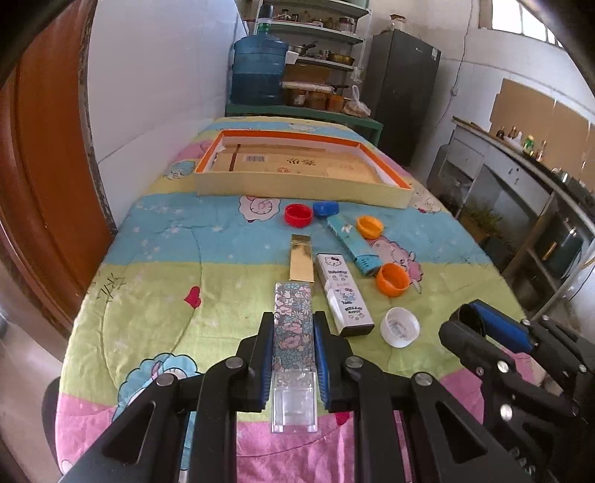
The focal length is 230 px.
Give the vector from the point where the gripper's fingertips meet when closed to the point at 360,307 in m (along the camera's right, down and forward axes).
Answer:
(0.049, 0.001, 0.032)

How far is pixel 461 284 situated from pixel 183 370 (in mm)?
280

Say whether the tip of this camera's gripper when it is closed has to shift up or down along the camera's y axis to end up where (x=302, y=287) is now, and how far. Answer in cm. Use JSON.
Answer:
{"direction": "up", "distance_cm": 2.0}

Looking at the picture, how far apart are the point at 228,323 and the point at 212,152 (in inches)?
11.73

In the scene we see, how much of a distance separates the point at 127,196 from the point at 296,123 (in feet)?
2.04

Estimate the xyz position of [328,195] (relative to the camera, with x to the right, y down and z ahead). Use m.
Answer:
(0.043, -0.082, 0.283)

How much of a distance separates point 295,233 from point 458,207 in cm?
158.7

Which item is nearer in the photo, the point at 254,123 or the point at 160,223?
the point at 160,223

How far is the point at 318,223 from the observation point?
24.9 cm

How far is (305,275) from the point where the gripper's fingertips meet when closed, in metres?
0.05

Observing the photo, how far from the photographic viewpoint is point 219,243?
0.21 m

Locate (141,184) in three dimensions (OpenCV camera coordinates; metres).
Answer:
(-0.218, -0.107, 0.259)

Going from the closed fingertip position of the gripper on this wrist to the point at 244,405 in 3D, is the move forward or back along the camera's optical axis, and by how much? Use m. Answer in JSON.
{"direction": "back", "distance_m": 0.064}

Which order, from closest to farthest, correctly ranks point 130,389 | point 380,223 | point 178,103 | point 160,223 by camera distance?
point 130,389, point 160,223, point 380,223, point 178,103

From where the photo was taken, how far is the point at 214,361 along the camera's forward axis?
12.8cm

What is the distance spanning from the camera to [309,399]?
0.290 ft

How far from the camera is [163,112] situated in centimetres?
28.2

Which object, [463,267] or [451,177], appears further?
[451,177]

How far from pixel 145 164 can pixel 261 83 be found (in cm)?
92.9

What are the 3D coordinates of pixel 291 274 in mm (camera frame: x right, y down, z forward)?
(-2, 11, 171)

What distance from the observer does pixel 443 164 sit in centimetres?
125.0

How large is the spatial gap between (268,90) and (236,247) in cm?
106.7

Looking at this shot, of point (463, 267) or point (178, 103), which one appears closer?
point (463, 267)

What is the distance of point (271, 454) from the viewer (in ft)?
0.30

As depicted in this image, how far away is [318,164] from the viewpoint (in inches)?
14.25

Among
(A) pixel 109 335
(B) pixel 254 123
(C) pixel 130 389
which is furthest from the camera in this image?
(B) pixel 254 123

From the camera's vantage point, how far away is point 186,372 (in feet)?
0.39
